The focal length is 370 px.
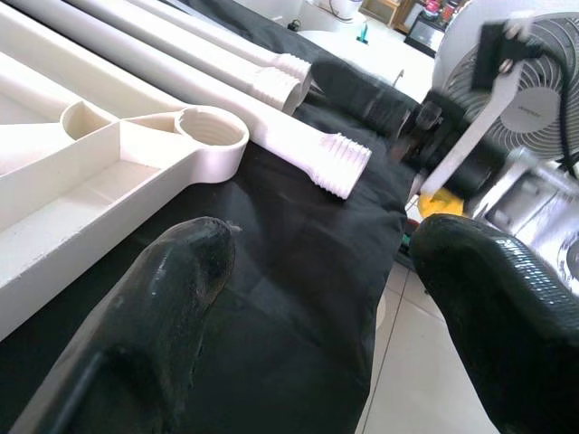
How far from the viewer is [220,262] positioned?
3.53 inches

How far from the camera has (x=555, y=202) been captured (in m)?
0.213

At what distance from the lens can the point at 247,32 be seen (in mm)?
568

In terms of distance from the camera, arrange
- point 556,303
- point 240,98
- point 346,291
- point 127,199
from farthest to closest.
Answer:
point 240,98 > point 346,291 > point 127,199 > point 556,303

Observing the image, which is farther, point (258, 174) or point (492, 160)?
point (258, 174)

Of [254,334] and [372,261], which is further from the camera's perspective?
[372,261]

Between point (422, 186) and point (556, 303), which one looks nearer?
point (556, 303)

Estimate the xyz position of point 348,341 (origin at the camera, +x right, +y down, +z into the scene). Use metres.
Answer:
(0.037, 0.081, 0.241)

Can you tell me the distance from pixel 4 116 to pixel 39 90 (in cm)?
2.8

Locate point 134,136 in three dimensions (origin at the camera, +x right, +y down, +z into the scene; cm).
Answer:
(-11.1, -5.7, 25.6)

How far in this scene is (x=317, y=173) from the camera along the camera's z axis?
313mm

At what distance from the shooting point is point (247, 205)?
293mm

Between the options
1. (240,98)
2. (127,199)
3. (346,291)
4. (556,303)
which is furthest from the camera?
(240,98)

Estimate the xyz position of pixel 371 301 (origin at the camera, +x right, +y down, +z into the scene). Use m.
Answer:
(0.057, 0.061, 0.268)

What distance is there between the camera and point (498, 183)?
8.93 inches

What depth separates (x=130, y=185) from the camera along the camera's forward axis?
0.794 feet

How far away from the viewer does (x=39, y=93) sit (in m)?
0.252

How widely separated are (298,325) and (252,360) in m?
0.040

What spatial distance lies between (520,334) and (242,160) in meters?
0.283

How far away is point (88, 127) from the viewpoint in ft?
0.822

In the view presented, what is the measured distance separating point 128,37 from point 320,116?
219 mm

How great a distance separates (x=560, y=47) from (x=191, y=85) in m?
0.291

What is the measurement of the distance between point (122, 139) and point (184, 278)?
0.719 ft
